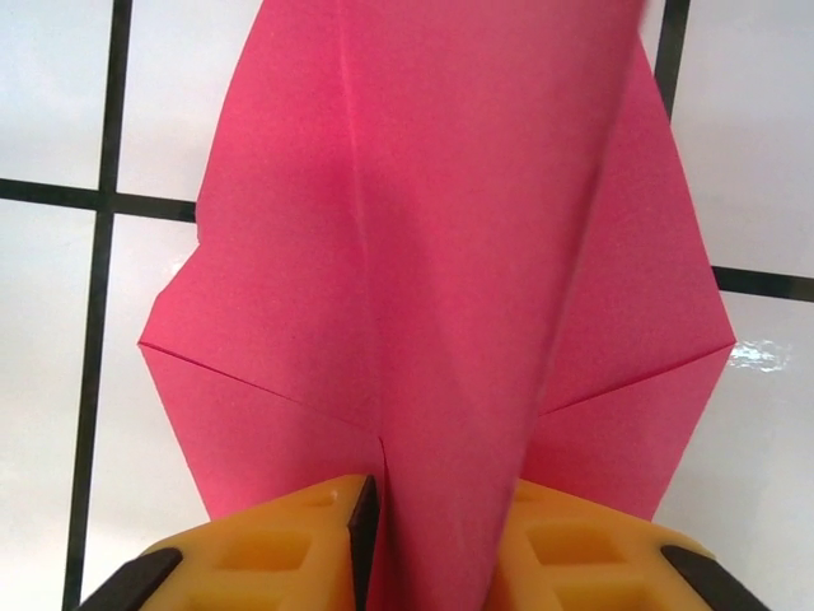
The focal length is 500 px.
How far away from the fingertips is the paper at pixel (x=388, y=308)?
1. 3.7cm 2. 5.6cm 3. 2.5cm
1.
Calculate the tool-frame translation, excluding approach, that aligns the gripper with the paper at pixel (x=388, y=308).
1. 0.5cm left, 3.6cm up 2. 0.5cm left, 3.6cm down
1.
